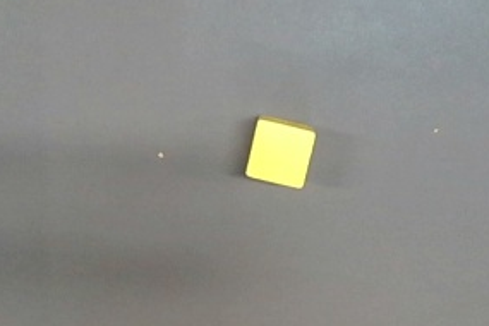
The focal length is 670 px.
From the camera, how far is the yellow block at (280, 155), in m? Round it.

I'd estimate 0.55 metres.

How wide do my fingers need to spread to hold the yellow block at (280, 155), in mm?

48 millimetres or so.

